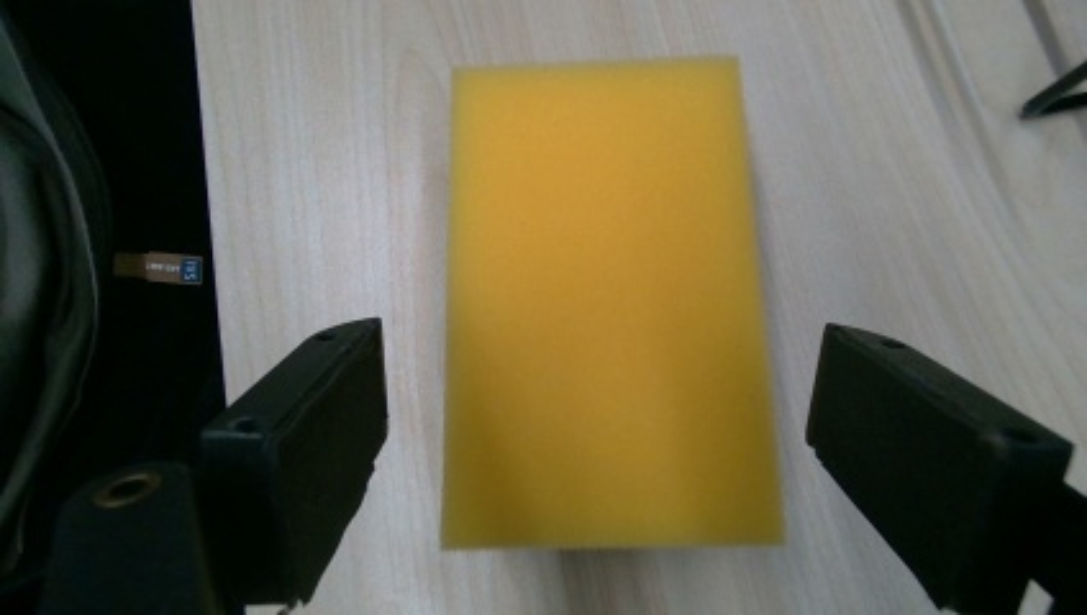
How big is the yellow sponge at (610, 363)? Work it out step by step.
Real size ≈ 10.7 cm
Edge pixels: (607, 66), (612, 545)
Size in pixels = √((612 − 607)² + (545 − 66)²) = 479 px
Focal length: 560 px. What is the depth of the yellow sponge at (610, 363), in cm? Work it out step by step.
Depth = focal length × real size / size in pixels = 560 × 10.7 / 479 = 12.5 cm
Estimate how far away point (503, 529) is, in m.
0.113
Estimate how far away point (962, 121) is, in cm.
16.0
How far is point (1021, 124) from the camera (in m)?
0.158
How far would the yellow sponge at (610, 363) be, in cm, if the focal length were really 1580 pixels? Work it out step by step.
Depth = focal length × real size / size in pixels = 1580 × 10.7 / 479 = 35.3 cm
